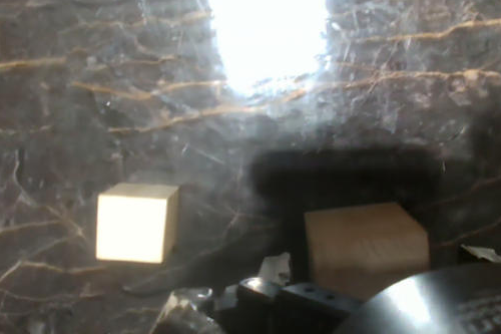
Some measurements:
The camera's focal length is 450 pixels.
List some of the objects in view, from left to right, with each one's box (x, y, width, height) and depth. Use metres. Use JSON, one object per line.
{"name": "wooden cube", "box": [96, 184, 83, 79], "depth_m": 0.203}
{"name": "wooden cube", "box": [305, 204, 125, 96], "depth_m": 0.171}

